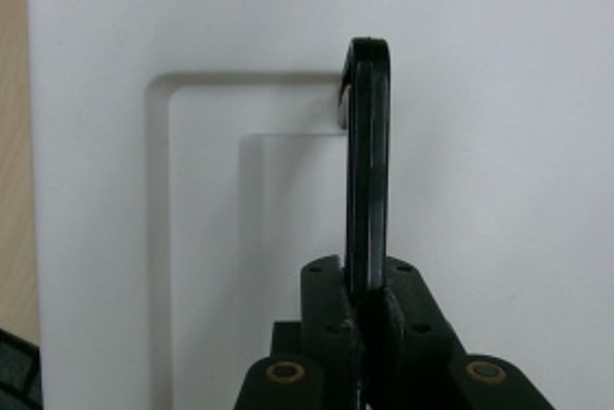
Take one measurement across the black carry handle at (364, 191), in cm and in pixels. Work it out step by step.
Actual size: about 5.0 cm
Opposite edges: (364, 38), (364, 299)
Apparent size = 299 - 38 = 261 px
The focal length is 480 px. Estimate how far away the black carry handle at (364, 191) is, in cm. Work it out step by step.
Distance from the camera = focal length * actual size / apparent size = 480 * 5.0 / 261 = 9.2 cm
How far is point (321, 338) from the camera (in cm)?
8.1
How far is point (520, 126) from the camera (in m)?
0.174
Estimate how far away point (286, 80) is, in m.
0.166
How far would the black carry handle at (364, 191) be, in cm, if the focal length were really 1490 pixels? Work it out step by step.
Distance from the camera = focal length * actual size / apparent size = 1490 * 5.0 / 261 = 28.5 cm
